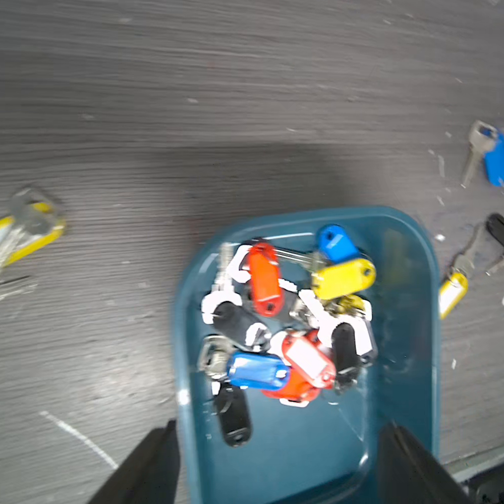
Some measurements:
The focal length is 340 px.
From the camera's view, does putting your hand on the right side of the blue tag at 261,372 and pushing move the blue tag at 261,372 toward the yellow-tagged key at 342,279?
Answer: No.
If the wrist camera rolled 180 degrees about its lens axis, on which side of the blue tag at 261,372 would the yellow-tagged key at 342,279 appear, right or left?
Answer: Left.
